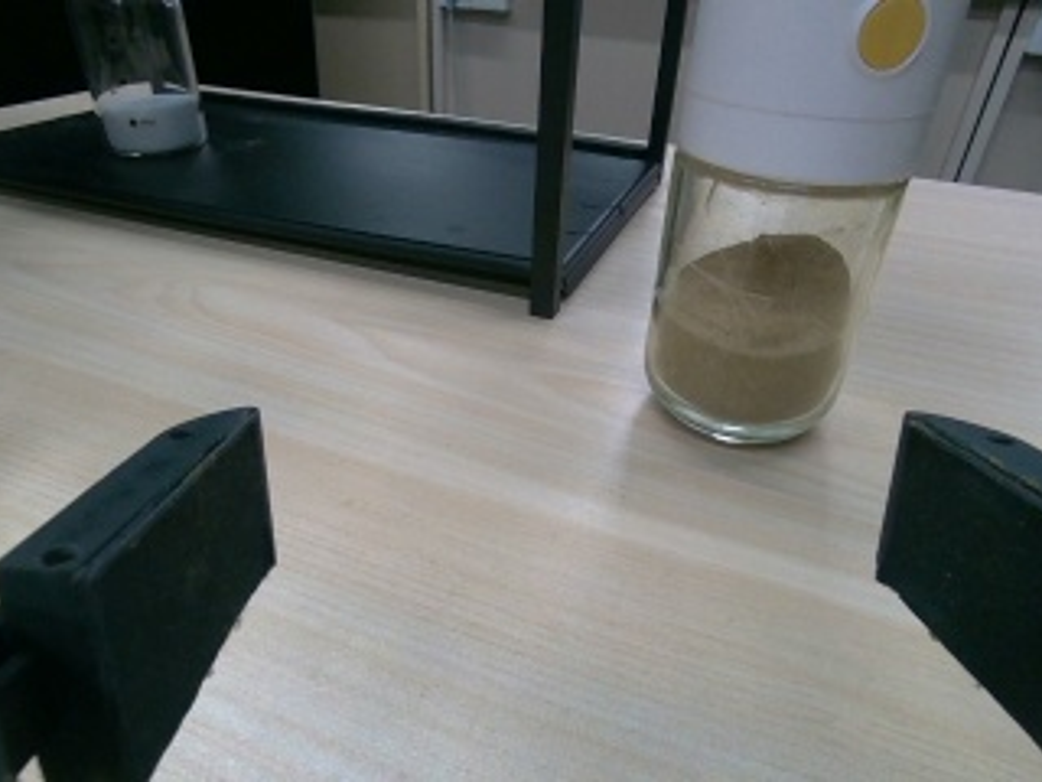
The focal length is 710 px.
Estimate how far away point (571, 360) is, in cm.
25.6
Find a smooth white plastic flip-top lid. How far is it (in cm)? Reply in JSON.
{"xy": [812, 73], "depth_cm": 15.3}
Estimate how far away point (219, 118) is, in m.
0.49
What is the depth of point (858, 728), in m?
0.14
